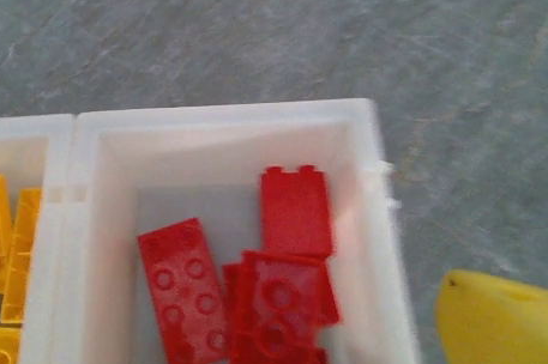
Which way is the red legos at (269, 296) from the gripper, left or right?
right
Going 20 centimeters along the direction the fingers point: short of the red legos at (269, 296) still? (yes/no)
no
